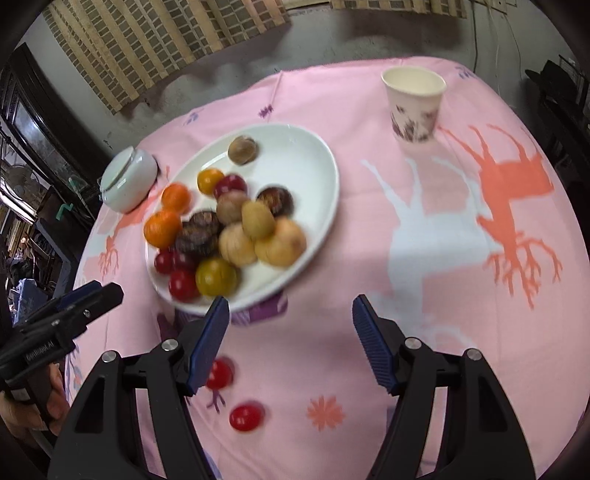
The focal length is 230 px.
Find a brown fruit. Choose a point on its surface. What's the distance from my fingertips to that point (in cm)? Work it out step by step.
Where the fingertips would meet: at (294, 304), depth ≈ 12.9 cm
Brown fruit: at (259, 222), depth ≈ 17.5 cm
Forward = object depth - fingertip depth = 17.5 - 12.9 = 4.6 cm
Right of the fingertips ≈ -2.7 cm
Down from the fingertips ≈ -5.1 cm
Distance = √(forward² + right² + down²) = √(4.6² + (-2.7)² + (-5.1)²) = 7.4 cm
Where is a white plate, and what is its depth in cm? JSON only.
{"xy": [294, 159], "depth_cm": 26.4}
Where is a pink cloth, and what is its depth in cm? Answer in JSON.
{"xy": [427, 222], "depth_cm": 18.6}
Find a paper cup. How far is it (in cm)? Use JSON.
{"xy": [412, 84], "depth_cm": 18.7}
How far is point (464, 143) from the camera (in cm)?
20.1
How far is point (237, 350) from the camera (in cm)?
19.4
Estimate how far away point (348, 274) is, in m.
0.195
